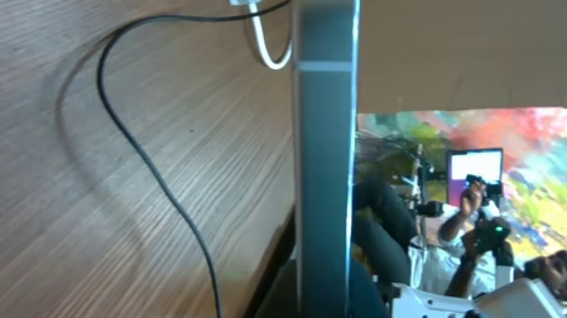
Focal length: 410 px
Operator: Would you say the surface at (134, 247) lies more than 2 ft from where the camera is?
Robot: no
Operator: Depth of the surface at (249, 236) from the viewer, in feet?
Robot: ~1.7 ft
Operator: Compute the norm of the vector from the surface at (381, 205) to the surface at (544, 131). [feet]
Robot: ~4.1 ft
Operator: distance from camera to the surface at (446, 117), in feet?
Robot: ~7.8 ft
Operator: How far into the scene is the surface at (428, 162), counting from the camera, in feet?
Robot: ~8.0 ft
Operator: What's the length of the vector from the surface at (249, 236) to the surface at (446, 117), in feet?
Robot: ~7.1 ft
